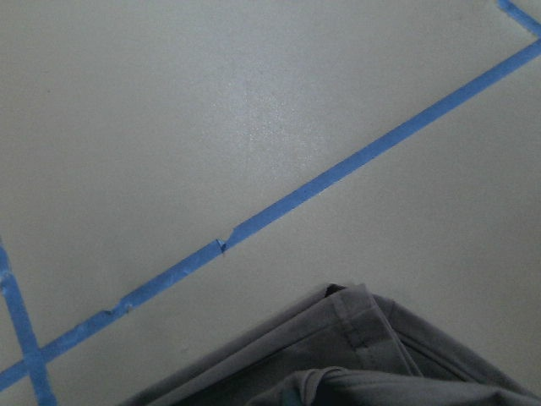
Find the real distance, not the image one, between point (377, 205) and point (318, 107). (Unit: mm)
82 mm
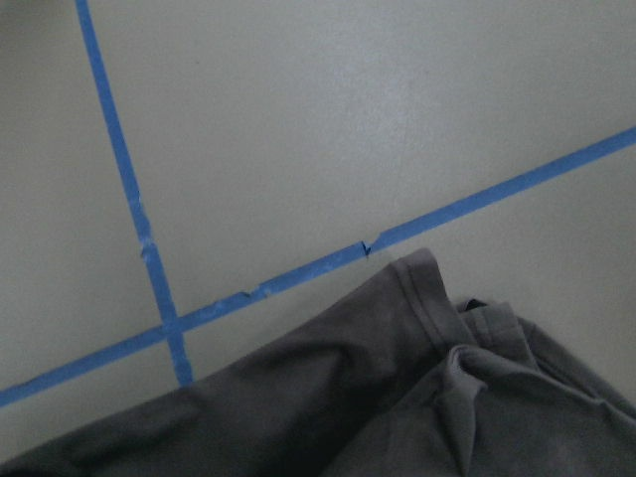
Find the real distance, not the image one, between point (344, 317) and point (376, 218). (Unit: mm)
66 mm
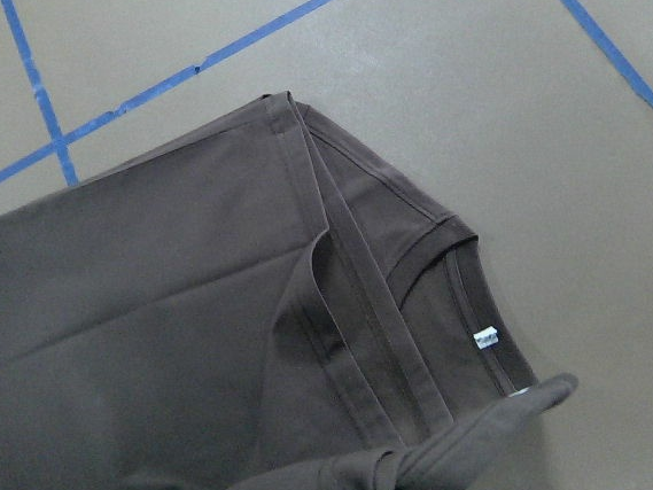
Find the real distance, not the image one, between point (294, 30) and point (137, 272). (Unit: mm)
222 mm
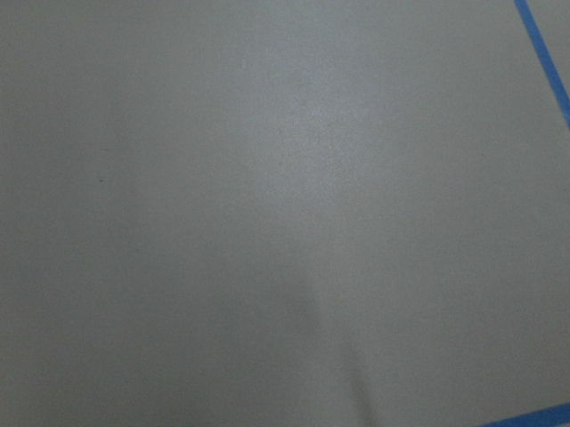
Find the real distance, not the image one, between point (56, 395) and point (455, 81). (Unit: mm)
323 mm
